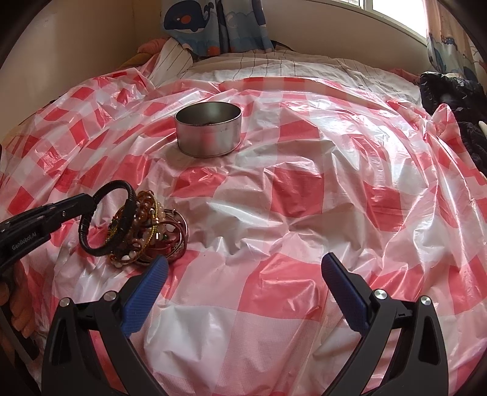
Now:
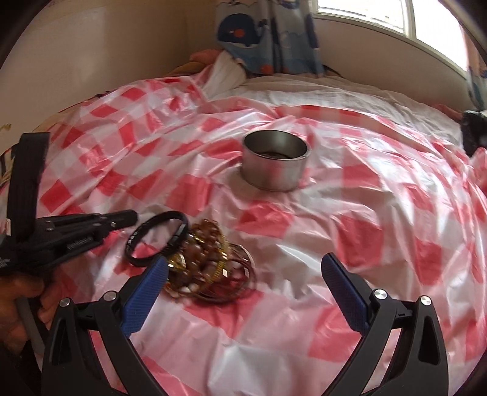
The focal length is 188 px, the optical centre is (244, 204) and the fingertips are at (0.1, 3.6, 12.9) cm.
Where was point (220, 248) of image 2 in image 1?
[153, 213]
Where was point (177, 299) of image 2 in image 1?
[120, 268]
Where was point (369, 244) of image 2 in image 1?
[308, 192]
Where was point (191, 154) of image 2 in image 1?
[132, 138]
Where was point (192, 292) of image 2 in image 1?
[131, 259]
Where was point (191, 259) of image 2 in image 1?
[129, 228]
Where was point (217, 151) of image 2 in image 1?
[156, 130]
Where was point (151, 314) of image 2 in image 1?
[102, 288]
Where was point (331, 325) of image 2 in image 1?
[266, 276]
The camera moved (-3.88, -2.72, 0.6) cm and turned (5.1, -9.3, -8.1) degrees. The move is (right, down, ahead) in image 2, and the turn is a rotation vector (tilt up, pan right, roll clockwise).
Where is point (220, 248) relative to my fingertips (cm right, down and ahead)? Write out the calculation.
In image 1: (153, 213)
Lens distortion: too large to triangulate
Depth by eye: about 17.0 cm
Right of the camera = (x - centre x) * depth / focal length = (220 - 244) * 17.0 / 188 = -2.2 cm
Down from the camera = (y - centre y) * depth / focal length = (248 - 204) * 17.0 / 188 = 4.0 cm
From the fingertips = (right, down, depth) - fingertips = (-2.2, 4.0, 17.0) - (0.1, 3.6, 12.9) = (-2.3, 0.4, 4.1) cm
Would the fingertips close on that exact spot? no
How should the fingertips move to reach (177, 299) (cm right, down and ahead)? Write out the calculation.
In image 1: (120, 268)
Lens distortion: too large to triangulate
Depth by eye: about 14.3 cm
Right of the camera: about -5.9 cm
Down from the camera: about 8.3 cm
From the fingertips = (right, down, depth) - fingertips = (-5.9, 8.3, 14.3) - (0.1, 3.6, 12.9) = (-6.0, 4.7, 1.4) cm
Would the fingertips close on that exact spot? no
